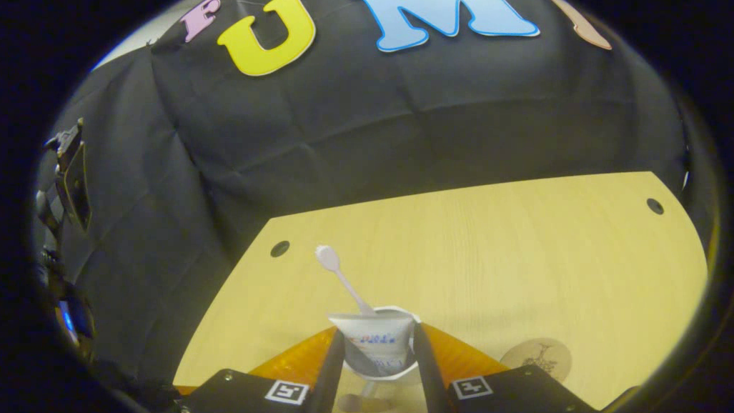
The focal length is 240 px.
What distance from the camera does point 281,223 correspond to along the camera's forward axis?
649 millimetres

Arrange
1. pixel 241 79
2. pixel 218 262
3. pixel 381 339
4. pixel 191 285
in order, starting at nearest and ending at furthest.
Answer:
pixel 381 339 → pixel 241 79 → pixel 191 285 → pixel 218 262

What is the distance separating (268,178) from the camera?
0.68 meters

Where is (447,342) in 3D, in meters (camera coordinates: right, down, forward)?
(0.045, 0.084, 0.100)

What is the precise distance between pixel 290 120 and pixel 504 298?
0.63 m

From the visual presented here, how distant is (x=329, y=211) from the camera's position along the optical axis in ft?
1.98

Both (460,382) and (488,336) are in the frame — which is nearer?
(460,382)

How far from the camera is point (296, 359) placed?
8.8 cm

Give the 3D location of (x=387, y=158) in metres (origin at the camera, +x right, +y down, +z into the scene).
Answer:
(0.051, -0.135, 0.559)

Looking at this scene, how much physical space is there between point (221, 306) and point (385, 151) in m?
0.57

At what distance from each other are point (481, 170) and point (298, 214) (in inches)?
20.36

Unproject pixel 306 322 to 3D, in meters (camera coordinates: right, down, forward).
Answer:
(-0.096, 0.201, 0.305)

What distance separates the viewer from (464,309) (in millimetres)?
241

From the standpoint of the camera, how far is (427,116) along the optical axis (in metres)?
0.47

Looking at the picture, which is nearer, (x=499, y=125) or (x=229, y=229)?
(x=499, y=125)

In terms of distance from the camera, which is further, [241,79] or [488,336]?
[241,79]

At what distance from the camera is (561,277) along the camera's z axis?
21.2 cm

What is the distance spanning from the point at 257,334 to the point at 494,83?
0.72m

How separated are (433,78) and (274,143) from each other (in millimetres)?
457

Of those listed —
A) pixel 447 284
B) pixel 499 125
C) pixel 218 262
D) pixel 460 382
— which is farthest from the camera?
pixel 218 262

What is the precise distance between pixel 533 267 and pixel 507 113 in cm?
36.8

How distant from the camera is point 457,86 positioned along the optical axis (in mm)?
405

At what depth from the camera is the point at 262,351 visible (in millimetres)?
273
